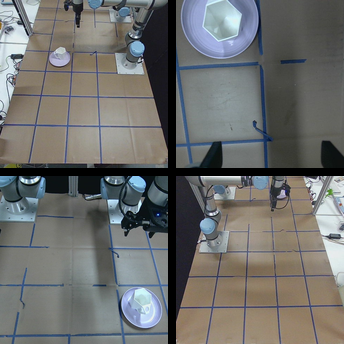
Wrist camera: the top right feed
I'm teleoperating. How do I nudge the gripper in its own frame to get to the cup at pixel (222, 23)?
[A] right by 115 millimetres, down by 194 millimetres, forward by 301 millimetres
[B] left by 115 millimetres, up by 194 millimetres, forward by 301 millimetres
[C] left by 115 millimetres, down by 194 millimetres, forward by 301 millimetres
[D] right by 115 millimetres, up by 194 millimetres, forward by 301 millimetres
[B]
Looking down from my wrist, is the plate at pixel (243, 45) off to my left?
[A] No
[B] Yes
[B]
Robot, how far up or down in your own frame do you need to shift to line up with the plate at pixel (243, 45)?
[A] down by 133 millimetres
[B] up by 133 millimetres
[B]
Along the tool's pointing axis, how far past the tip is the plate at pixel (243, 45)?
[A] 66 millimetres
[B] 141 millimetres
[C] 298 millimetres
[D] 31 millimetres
[C]
